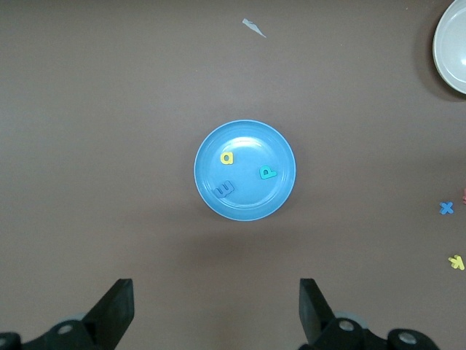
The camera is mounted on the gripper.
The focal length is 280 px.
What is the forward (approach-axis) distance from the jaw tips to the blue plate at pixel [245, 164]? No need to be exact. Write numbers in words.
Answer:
Forty-one centimetres.
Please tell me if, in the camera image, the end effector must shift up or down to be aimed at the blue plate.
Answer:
Up.
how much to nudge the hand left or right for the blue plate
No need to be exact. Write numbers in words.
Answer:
Three centimetres right.
